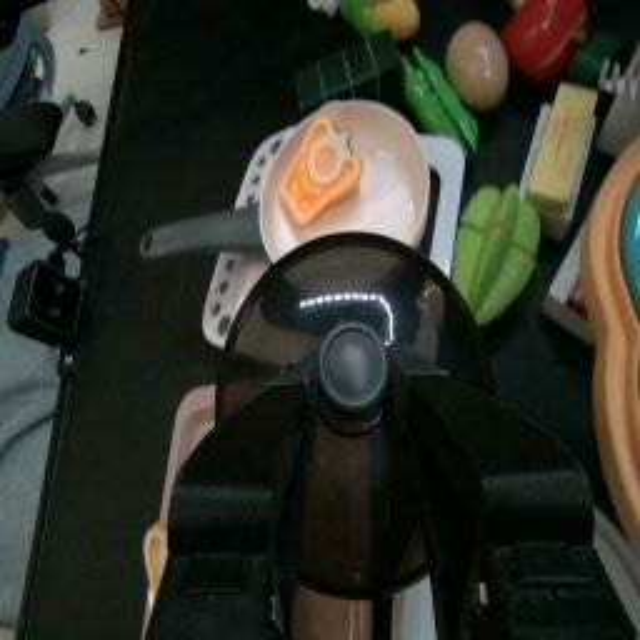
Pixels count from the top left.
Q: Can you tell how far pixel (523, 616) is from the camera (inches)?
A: About 2.5 in
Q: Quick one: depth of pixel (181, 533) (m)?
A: About 0.072 m
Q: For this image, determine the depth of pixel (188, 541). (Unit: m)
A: About 0.072 m
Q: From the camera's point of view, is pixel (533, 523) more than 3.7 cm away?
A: Yes
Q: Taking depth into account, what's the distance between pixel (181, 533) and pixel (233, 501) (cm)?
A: About 1.1 cm
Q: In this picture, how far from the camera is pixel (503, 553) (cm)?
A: About 7.0 cm
